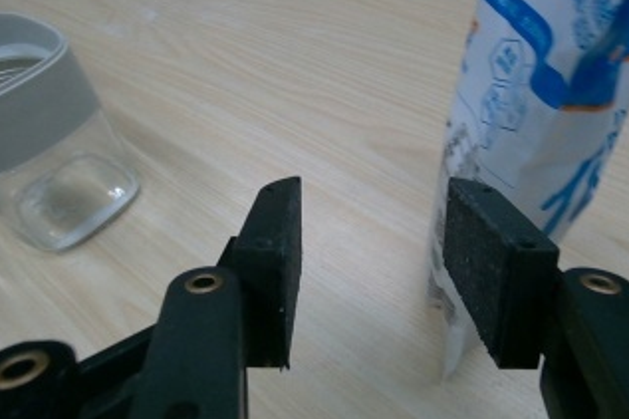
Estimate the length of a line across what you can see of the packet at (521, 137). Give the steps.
True size ≈ 4.9 cm
Endpoints: (453, 106), (599, 173)
Apparent size = √((599 - 453)² + (173 - 106)²) = 161 px
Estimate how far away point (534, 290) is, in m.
0.07
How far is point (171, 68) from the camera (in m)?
0.37
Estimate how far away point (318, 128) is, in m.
0.32
